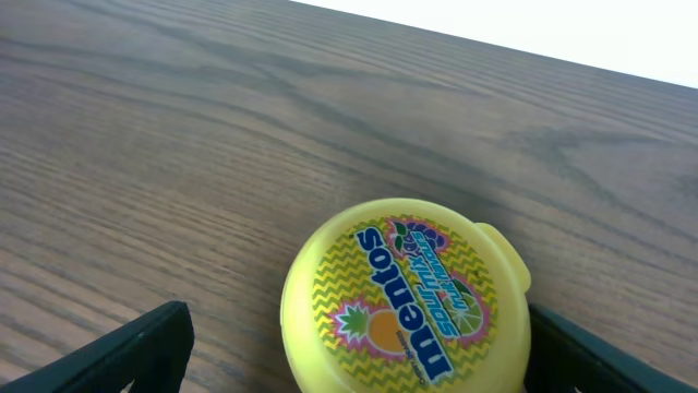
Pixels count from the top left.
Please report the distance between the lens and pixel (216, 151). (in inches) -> 8.6 inches
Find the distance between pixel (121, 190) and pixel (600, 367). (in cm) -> 22.6 centimetres
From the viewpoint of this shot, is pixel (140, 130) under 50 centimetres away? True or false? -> true
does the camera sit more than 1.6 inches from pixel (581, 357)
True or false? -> true
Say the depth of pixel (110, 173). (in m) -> 0.207 metres
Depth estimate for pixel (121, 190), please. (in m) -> 0.200 metres
